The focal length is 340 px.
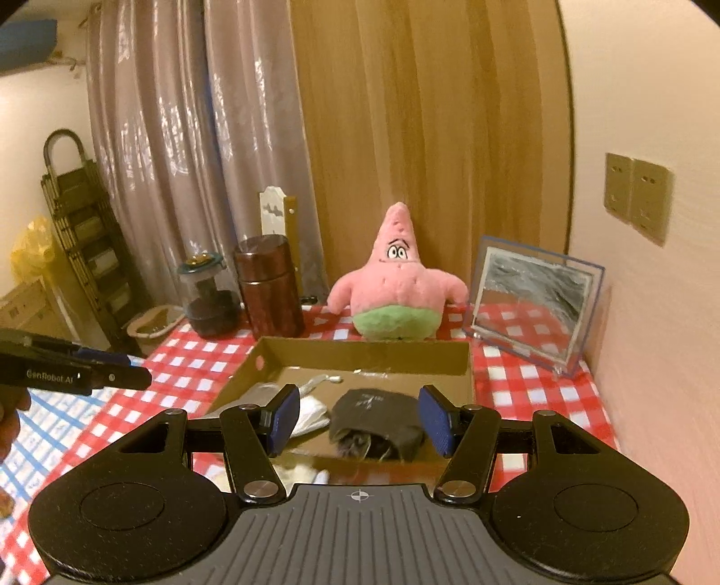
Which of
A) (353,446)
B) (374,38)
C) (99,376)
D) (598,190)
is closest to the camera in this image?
(99,376)

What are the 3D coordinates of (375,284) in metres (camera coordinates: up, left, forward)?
(0.042, -0.024, 0.545)

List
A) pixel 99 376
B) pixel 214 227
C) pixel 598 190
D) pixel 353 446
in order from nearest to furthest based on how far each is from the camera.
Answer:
pixel 99 376 < pixel 353 446 < pixel 598 190 < pixel 214 227

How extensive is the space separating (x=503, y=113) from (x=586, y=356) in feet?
1.471

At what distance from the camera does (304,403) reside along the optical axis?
17.82 inches

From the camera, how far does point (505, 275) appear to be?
509 mm

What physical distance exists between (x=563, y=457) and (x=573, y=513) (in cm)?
2.1

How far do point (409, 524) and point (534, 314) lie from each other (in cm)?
50.4

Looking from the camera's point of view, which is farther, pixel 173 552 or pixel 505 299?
pixel 505 299

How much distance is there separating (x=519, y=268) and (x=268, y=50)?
4.818 ft

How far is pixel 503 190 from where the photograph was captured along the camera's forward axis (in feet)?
1.805

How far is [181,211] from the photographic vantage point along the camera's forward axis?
5.420 feet

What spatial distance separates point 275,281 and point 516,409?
1.468ft

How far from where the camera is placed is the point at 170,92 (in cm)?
128.8

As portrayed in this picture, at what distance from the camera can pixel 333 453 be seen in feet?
1.303

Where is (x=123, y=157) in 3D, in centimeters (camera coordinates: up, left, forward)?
(95.0, 146.7, 154.2)

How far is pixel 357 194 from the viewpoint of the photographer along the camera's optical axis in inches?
24.22

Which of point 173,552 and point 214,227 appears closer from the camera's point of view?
point 173,552

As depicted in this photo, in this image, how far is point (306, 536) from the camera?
1.89 inches

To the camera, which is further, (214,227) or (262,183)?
(214,227)

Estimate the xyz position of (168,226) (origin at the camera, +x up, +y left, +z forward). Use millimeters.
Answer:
(498, 1128, 1714)

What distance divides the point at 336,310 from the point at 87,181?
2.240 metres

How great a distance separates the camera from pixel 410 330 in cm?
54.3
